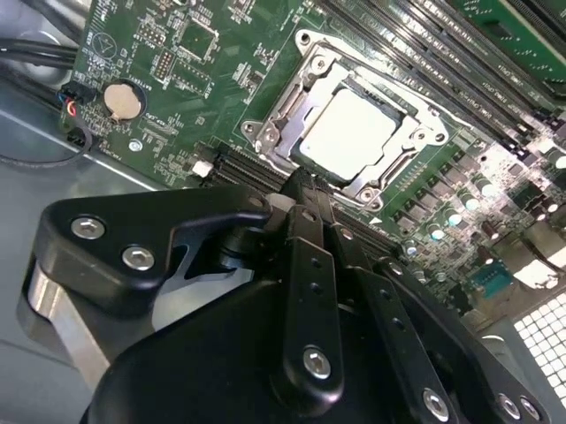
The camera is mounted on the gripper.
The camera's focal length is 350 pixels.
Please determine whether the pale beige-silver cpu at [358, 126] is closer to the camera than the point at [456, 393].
no
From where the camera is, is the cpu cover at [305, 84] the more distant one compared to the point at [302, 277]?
yes
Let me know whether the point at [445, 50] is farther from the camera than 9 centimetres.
yes
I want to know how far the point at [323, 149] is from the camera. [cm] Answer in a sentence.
The point at [323, 149] has a depth from the camera of 19.8 centimetres.
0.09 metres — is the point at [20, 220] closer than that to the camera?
no
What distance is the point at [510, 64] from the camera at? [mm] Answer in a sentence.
The point at [510, 64] lies at roughly 175 millimetres from the camera.
